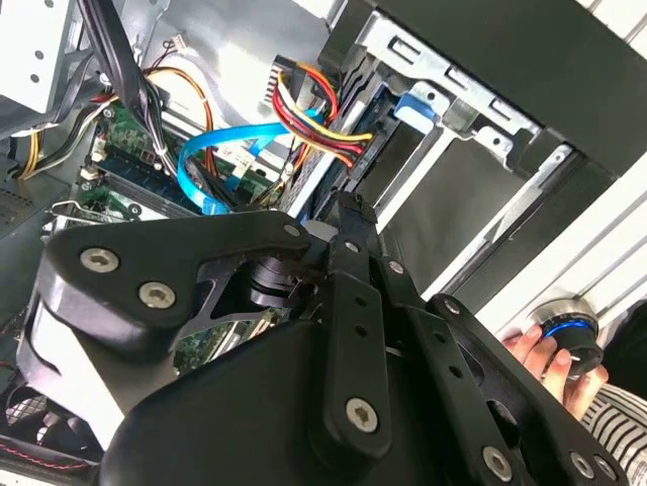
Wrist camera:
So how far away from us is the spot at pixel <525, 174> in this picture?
16.7 cm
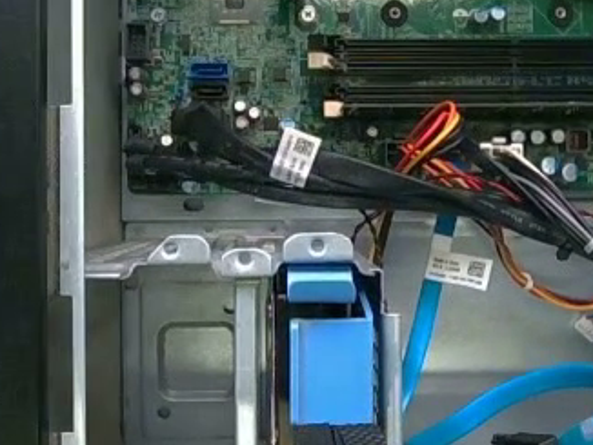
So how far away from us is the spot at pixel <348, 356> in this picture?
18.2 cm
